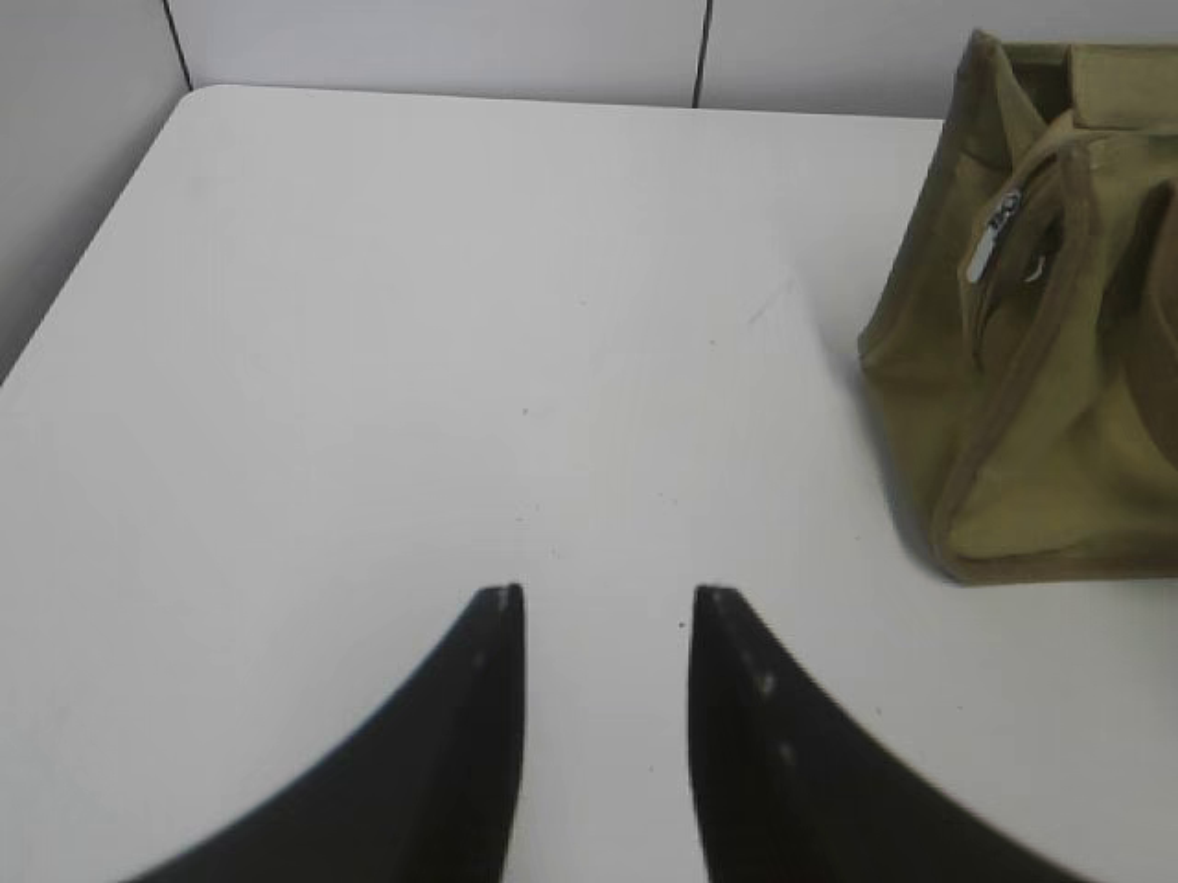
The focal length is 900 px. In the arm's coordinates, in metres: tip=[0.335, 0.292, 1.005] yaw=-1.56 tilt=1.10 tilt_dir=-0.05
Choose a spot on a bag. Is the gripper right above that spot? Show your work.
Bag: pixel (1050, 368)
Where the gripper would land: below the image
Gap right in the image ≈ 0.187 m
Gap up in the image ≈ 0.195 m
Image right, in the arm's axes = (cos(yaw), sin(yaw)) = (cos(-1.56), sin(-1.56)) = (0.011, -1.000)
Image up, in the arm's axes = (-sin(yaw), cos(yaw)) = (1.000, 0.011)
Move = gap right × image right + gap up × image up = 0.187 × (0.011, -1.000) + 0.195 × (1.000, 0.011) = (0.197, -0.185) m
Goal = tip + move = (0.335, 0.292) + (0.197, -0.185) = (0.532, 0.107) m
Length of the move = √(0.197² + (-0.185)²) = 0.270 m
Lined up (within 0.02 m)? 0.270 ≥ 0.02, so no
